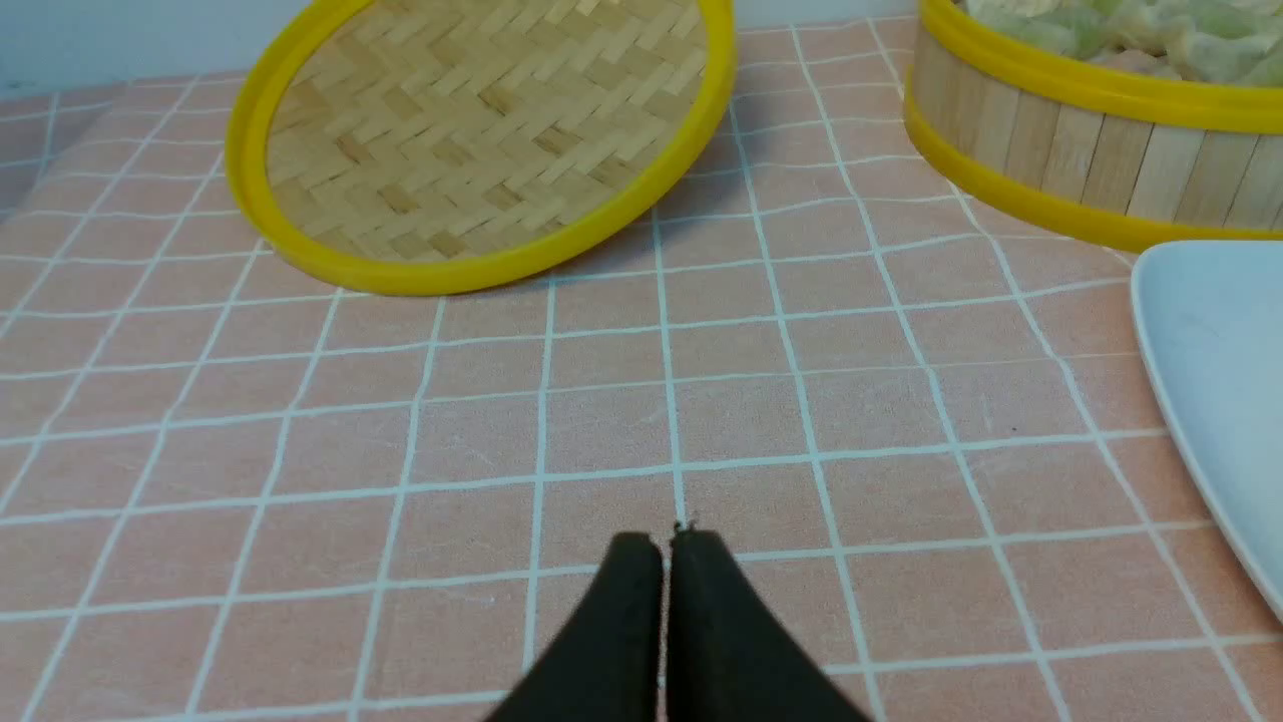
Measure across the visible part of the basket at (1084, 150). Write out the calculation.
Actual size ≈ 7.0 cm
Edges: (1069, 234), (1113, 70)
Size in the image = √((1113 - 1069)² + (234 - 70)²) = 170 px
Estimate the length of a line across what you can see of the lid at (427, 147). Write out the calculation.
Actual size ≈ 22.3 cm
Edges: (226, 147), (705, 147)
Size in the image = 705 - 226 = 479 px
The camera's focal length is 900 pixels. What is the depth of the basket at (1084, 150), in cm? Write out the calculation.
Depth = focal length × actual size / size in the image = 900 × 7.0 / 170 = 37.1 cm
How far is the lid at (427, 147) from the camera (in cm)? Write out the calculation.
Depth = focal length × actual size / size in the image = 900 × 22.3 / 479 = 41.9 cm
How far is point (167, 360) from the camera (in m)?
0.374
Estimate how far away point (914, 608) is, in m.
0.264
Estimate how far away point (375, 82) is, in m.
0.463
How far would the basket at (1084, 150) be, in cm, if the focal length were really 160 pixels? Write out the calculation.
Depth = focal length × actual size / size in the image = 160 × 7.0 / 170 = 6.6 cm
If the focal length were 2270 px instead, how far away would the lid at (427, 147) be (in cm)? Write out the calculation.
Depth = focal length × actual size / size in the image = 2270 × 22.3 / 479 = 105.7 cm
